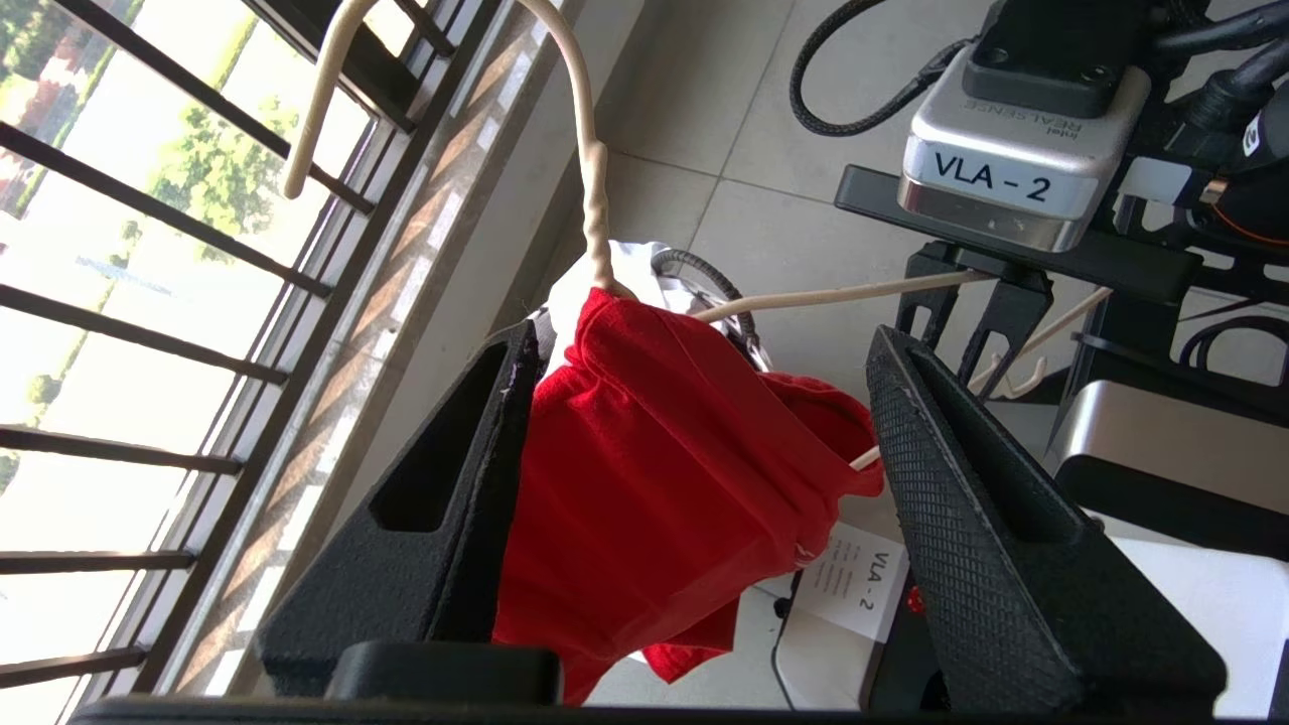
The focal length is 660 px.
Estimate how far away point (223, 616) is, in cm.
88.4
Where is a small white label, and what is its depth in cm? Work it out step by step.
Location: (852, 580)
Edge pixels: (837, 624), (870, 533)
Size in pixels = √((870 − 837)² + (624 − 533)²) = 97 px
Actual size ≈ 10.2 cm
Distance from the camera = focal length × actual size ÷ size in pixels = 660 × 10.2 ÷ 97 = 69.4 cm
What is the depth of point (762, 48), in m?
1.21
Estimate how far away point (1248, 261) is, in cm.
42.9
